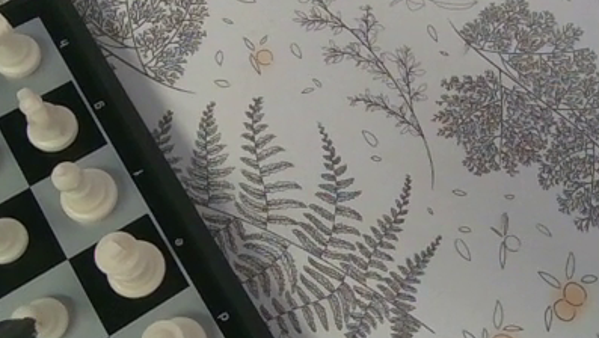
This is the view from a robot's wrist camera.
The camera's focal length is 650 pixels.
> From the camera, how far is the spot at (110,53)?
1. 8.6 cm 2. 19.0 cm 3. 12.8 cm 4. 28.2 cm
4
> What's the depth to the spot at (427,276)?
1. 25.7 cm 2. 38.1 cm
1
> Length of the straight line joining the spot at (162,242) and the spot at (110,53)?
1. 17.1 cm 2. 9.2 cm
2
